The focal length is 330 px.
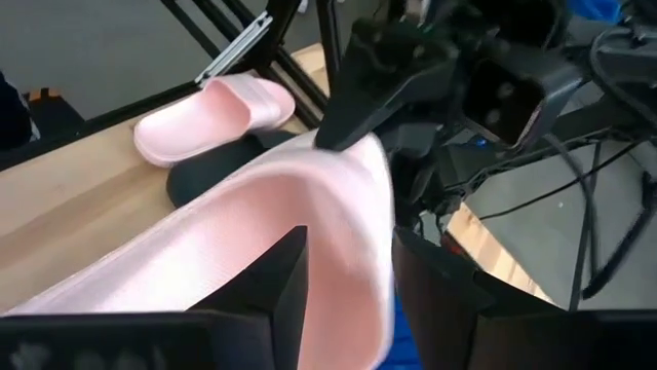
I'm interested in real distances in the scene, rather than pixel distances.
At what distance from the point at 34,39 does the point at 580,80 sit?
1.773m

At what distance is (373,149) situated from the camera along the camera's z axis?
141 millimetres

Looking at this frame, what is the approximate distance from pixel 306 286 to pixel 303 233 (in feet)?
0.048

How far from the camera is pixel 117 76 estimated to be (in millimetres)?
1390

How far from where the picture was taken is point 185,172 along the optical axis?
0.425m

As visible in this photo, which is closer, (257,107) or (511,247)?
(257,107)

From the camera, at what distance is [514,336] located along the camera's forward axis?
0.051 m

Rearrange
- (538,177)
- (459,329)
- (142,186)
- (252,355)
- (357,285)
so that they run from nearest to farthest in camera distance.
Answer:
(252,355) → (459,329) → (357,285) → (142,186) → (538,177)

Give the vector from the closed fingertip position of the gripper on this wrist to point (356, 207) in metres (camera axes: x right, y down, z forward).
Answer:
(0.000, -0.010, 0.007)

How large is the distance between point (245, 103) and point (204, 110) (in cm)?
6.0

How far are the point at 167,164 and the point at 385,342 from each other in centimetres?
39.2

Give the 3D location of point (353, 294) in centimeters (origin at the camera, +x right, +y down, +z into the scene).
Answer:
(1.0, 4.1, 12.3)

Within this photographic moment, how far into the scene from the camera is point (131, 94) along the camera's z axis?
1.384 m

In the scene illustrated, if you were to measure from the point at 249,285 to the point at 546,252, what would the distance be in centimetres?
265.1

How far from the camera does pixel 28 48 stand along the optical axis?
4.166 ft

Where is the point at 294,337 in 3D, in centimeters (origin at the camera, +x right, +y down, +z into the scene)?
(-0.7, 3.6, 7.7)

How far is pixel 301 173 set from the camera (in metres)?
0.123

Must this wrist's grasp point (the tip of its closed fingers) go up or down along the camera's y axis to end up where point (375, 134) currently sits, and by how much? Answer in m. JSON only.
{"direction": "up", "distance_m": 0.041}

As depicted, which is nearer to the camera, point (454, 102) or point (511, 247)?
point (454, 102)

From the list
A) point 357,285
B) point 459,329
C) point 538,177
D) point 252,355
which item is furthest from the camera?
point 538,177

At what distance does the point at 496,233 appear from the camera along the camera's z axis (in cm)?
206.3

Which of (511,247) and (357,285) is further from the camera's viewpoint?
(511,247)

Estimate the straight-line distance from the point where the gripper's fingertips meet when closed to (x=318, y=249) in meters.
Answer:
0.024

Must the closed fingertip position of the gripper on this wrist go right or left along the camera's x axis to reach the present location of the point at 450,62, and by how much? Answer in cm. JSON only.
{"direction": "right", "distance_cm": 4.5}

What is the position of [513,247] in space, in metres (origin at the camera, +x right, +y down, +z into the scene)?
(1.176, 0.399, 2.086)

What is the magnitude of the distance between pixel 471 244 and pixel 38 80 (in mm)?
1560

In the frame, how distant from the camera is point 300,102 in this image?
58.8 centimetres
